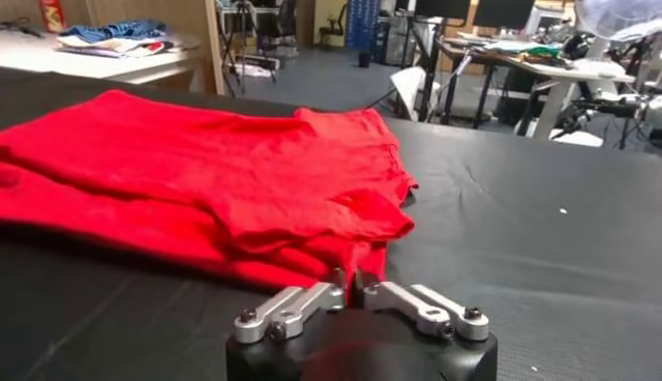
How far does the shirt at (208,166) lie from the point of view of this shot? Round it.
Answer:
38 cm
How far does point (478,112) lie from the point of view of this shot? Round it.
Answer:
316 cm
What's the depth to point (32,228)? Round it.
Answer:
29 cm
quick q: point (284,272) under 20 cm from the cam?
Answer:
no
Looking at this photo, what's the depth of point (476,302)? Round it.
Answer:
24 cm
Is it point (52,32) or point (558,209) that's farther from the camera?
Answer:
point (52,32)
